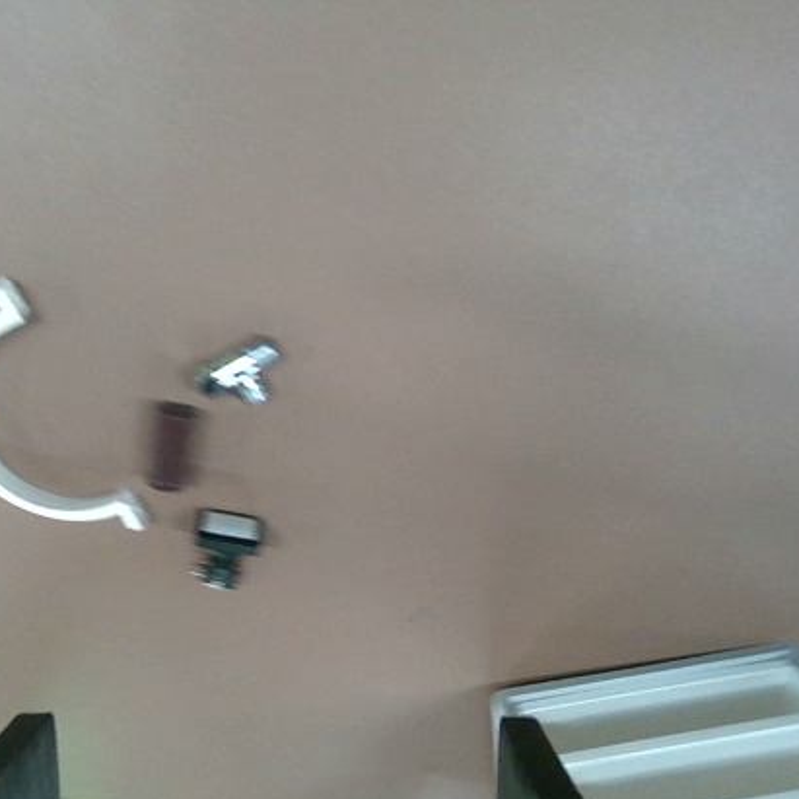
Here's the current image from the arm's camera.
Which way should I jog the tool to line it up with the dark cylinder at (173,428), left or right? Left.
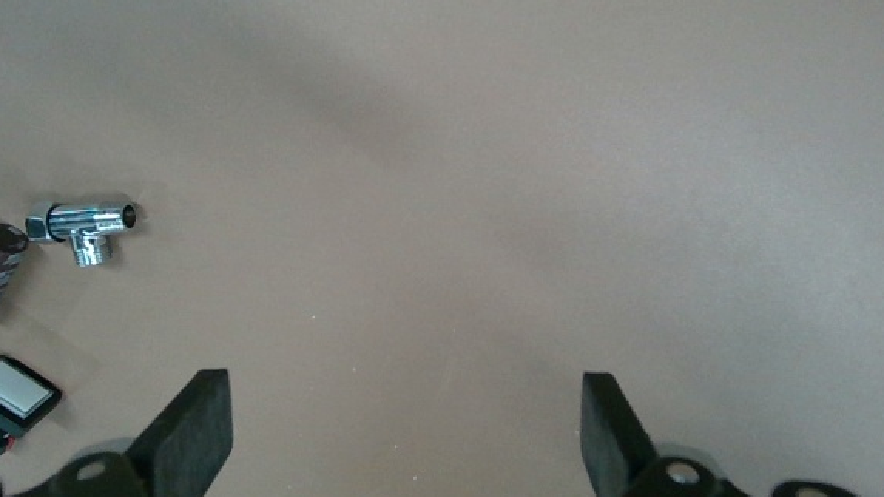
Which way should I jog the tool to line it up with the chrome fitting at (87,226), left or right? Left.
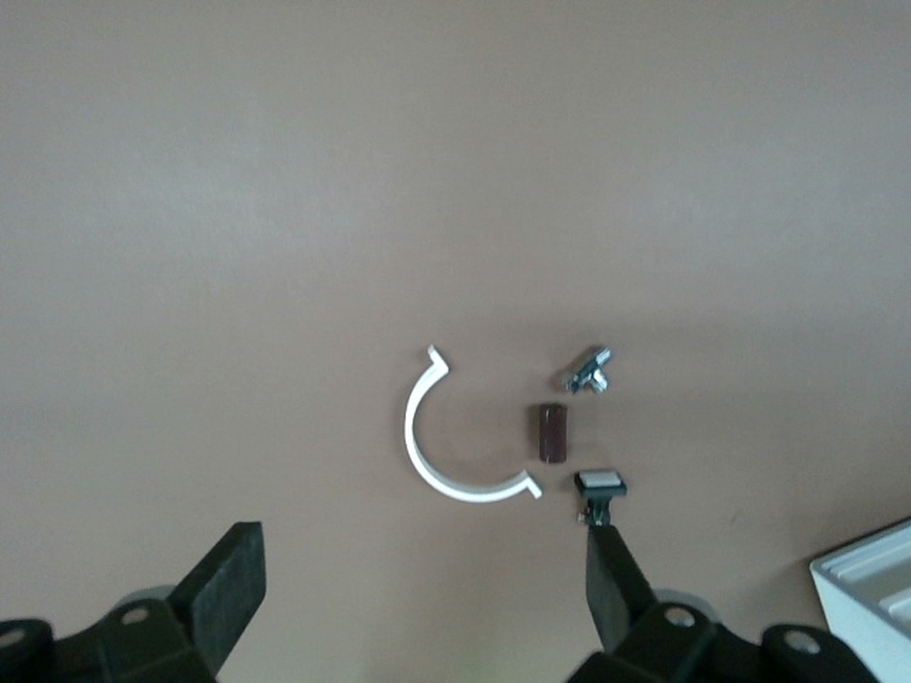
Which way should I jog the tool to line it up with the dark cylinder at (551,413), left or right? Right.
